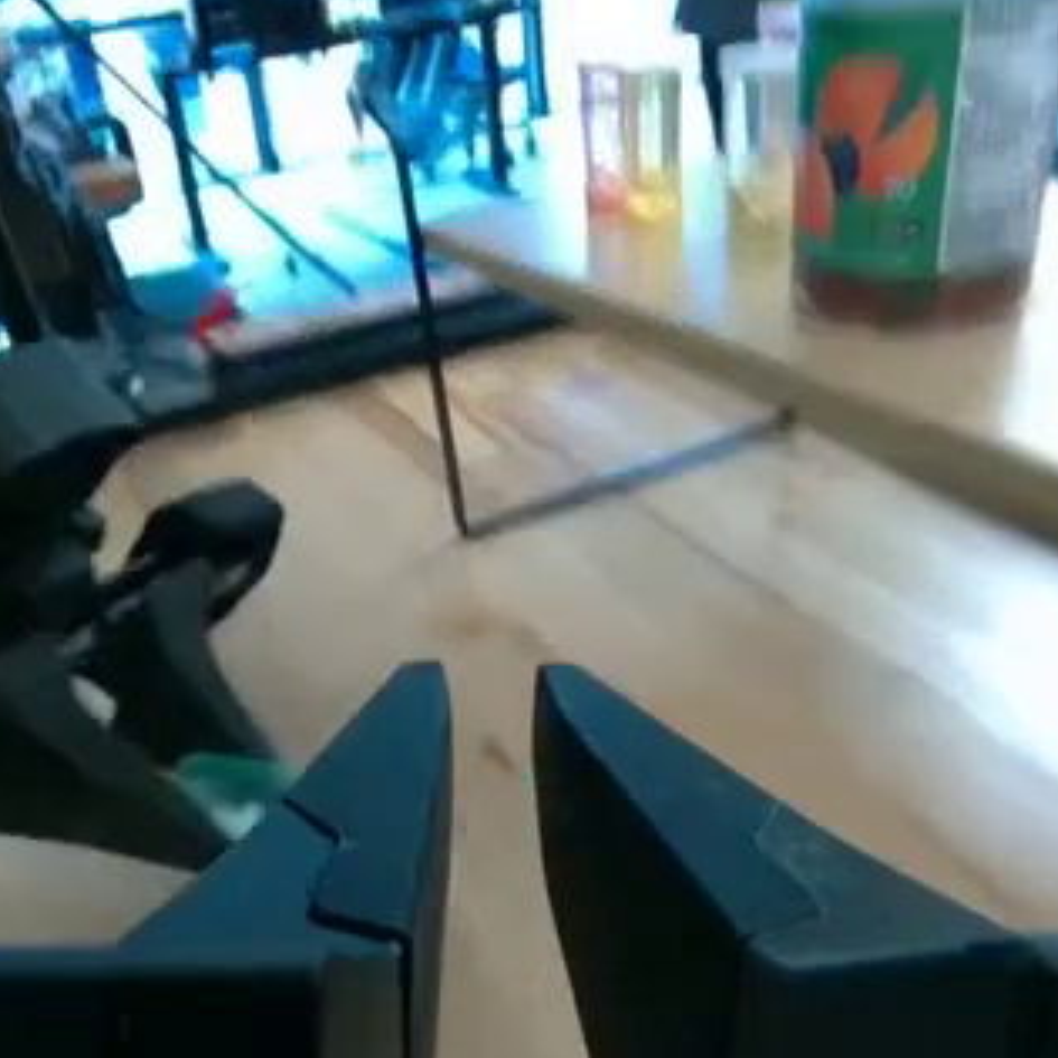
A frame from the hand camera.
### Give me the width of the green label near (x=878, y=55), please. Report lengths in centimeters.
3.4 cm

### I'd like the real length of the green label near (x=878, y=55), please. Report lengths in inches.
2.5 in

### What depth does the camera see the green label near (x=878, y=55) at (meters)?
0.261 m

